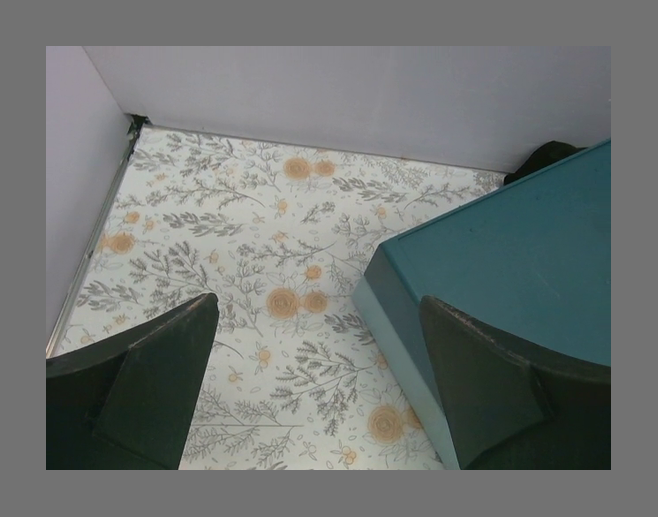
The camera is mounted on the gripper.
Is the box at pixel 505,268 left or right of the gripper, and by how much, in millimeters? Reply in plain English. 156 millimetres to the right or so.
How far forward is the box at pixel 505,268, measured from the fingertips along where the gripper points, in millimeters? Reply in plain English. 100 millimetres ahead.
